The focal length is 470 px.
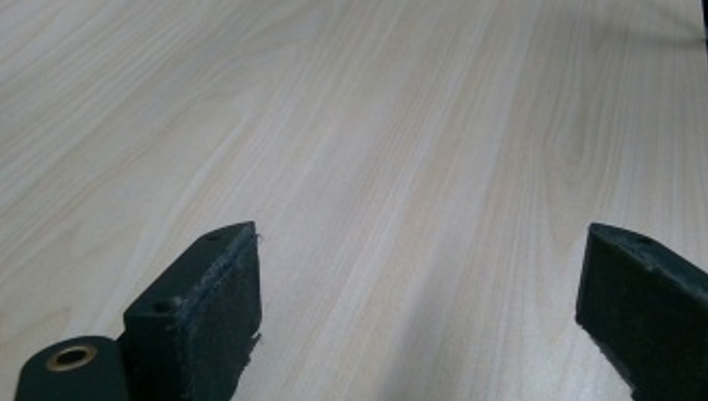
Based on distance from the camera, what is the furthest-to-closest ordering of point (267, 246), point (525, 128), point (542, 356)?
point (525, 128) → point (267, 246) → point (542, 356)

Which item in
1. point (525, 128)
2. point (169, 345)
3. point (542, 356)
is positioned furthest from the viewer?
point (525, 128)

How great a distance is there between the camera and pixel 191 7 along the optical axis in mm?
298

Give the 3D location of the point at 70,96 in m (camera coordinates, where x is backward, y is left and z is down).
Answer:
(-0.245, 0.142, -0.052)

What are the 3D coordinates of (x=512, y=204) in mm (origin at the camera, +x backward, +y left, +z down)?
(-207, -71, 2)

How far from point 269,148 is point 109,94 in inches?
3.61

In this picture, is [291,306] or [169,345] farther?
[291,306]

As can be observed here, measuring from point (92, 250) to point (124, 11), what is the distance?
172 millimetres

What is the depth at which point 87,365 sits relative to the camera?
0.064m

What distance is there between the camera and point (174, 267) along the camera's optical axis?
0.081m

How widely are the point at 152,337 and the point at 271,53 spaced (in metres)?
0.228

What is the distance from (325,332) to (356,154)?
0.292 ft

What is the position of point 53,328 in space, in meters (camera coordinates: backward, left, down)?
(-0.168, 0.106, 0.045)

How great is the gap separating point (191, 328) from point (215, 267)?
0.046 ft

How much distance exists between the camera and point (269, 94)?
24.9cm

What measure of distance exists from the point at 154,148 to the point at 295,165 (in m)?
0.066

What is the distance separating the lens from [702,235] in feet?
0.649

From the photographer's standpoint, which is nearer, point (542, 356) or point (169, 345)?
point (169, 345)

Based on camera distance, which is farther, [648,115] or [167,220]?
[648,115]

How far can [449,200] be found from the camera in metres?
0.208

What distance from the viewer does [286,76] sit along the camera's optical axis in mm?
259

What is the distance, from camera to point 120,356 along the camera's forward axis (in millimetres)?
66

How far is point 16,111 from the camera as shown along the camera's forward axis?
9.33 inches
